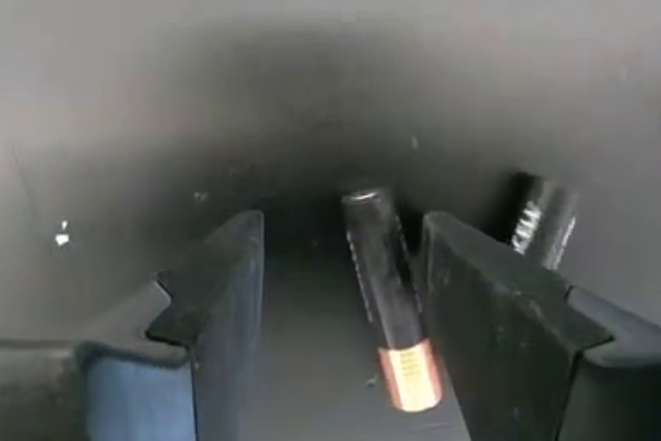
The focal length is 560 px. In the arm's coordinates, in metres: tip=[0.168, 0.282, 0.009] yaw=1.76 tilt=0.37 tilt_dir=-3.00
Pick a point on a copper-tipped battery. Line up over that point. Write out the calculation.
Copper-tipped battery: pixel (382, 297)
Going straight down, the gripper lands at: (343, 241)
Error right in the image ≈ 0.007 m
Error up in the image ≈ -0.011 m
Image right, in the arm's axes = (cos(yaw), sin(yaw)) = (cos(1.76), sin(1.76)) = (-0.188, 0.982)
Image up, in the arm's axes = (-sin(yaw), cos(yaw)) = (-0.982, -0.188)
Move = error right × image right + error up × image up = 0.007 × (-0.188, 0.982) + (-0.011) × (-0.982, -0.188) = (0.009, 0.009) m
Target = tip + move = (0.168, 0.282) + (0.009, 0.009) = (0.177, 0.291) m
Length of the move = √(0.009² + 0.009²) = 0.013 m
Already lined up (within 0.02 m)? 0.013 < 0.02, so yes
